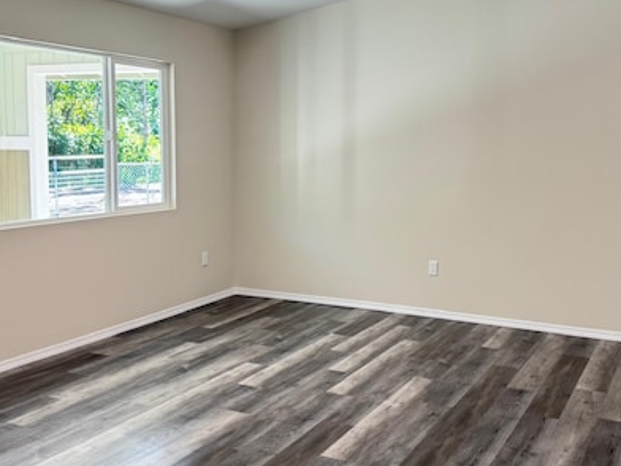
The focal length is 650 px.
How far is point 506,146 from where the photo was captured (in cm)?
476

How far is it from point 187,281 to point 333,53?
2.28 metres

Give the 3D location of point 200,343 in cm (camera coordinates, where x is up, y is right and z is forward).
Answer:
(-76, -76, 467)

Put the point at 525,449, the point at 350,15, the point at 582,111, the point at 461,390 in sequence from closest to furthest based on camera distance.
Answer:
1. the point at 525,449
2. the point at 461,390
3. the point at 582,111
4. the point at 350,15

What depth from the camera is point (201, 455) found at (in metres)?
3.00

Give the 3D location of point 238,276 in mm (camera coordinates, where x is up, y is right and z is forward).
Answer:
(-399, -664, 6173)

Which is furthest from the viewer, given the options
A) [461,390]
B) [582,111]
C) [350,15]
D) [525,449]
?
[350,15]

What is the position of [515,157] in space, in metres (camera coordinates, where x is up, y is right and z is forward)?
(0.56, 1.53, 4.74)

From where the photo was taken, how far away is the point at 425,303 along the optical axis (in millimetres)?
5269

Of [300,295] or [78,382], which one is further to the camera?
[300,295]

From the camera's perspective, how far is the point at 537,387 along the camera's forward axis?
3.71 meters

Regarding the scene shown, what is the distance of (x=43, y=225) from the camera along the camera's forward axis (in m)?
4.34

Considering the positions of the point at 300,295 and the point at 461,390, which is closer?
the point at 461,390

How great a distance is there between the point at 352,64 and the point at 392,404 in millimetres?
2943

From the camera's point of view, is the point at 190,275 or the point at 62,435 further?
the point at 190,275

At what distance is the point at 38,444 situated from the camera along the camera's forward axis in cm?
315

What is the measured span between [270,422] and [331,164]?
8.91 ft

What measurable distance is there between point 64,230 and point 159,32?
1.71m

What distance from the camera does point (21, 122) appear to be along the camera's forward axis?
4243 mm

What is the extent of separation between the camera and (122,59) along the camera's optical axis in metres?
4.88

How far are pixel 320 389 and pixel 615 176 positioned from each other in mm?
2509

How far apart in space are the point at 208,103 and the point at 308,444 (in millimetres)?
3422

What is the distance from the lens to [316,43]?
5486 millimetres
